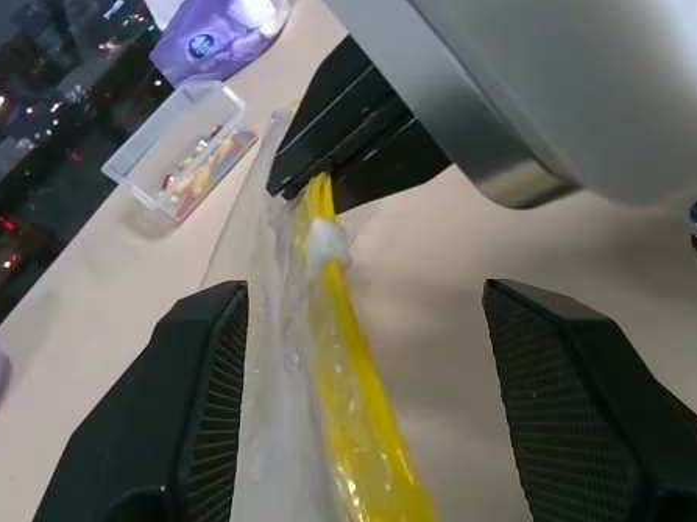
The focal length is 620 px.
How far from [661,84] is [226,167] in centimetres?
38.6

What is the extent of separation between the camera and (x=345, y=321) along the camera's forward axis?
0.123 meters

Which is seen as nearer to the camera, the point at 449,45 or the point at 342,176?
the point at 449,45

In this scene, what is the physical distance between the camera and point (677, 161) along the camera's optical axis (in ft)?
0.214

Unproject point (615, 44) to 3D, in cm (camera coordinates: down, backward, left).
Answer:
(-2.1, -6.0, -2.6)

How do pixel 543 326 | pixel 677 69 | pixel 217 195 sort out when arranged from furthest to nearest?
pixel 217 195, pixel 543 326, pixel 677 69

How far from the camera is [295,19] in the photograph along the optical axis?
22.41 inches

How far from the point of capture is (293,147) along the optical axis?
0.134 m

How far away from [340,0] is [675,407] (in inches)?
2.27

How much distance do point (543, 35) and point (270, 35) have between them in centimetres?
53.0

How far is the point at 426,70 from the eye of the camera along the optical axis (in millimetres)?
68

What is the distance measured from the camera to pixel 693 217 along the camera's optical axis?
14.4cm

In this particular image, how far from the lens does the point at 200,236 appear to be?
382 mm

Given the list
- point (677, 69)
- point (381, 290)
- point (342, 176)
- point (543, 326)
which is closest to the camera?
point (677, 69)

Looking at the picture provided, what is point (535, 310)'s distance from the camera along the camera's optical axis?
0.086 metres

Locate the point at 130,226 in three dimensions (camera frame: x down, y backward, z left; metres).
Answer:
(-0.028, -0.484, 0.175)

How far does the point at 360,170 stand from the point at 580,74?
0.230 ft

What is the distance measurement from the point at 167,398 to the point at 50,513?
1.6cm

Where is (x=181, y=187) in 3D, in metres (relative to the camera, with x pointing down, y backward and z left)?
(-0.053, -0.438, 0.121)

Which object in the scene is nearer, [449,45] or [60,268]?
[449,45]

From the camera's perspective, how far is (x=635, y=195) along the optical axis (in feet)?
0.233

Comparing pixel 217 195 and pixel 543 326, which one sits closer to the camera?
pixel 543 326
